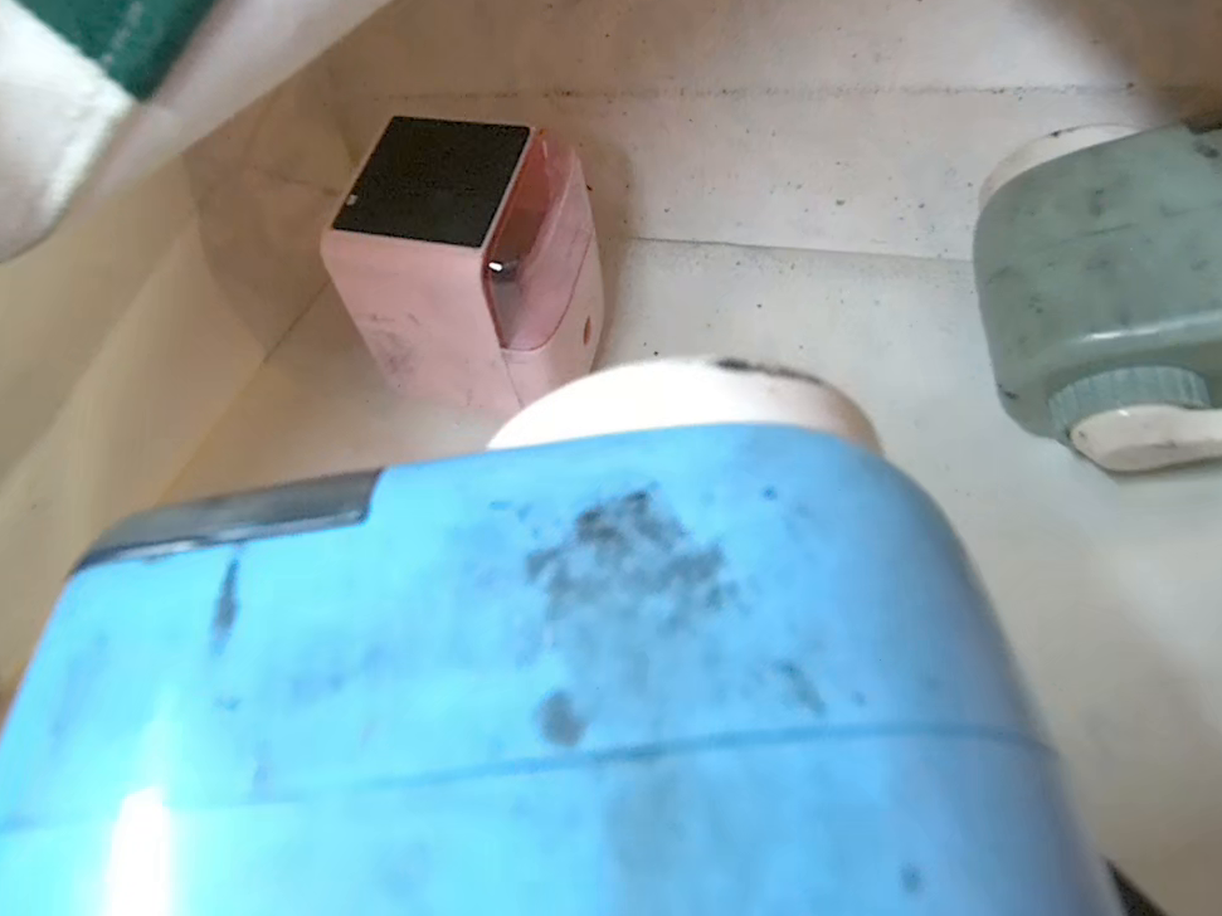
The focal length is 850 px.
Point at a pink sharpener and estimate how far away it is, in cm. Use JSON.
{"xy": [472, 261], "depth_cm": 22.0}
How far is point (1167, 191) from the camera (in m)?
0.195
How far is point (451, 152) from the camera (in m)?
0.243
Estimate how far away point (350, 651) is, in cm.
6.2
